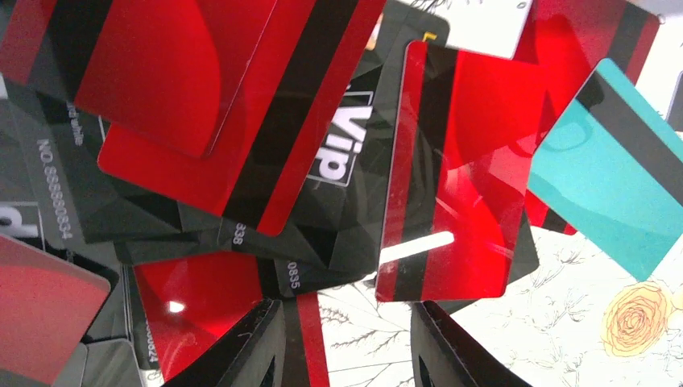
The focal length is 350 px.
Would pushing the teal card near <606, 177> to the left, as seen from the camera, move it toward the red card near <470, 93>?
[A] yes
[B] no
A
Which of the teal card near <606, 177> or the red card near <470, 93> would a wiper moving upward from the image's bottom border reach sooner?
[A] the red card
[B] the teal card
B
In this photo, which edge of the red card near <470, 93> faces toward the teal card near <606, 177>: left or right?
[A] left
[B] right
B
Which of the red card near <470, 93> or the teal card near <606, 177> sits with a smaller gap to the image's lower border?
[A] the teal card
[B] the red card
A
